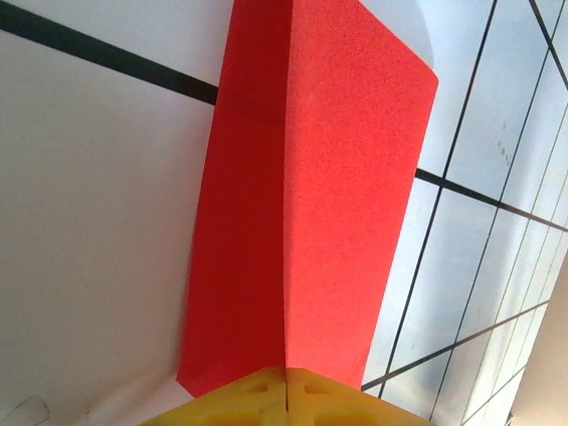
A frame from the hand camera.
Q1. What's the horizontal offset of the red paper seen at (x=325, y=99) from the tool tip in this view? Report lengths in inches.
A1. 0.5 to the right

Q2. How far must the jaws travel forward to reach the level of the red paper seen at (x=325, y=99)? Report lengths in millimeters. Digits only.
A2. 45

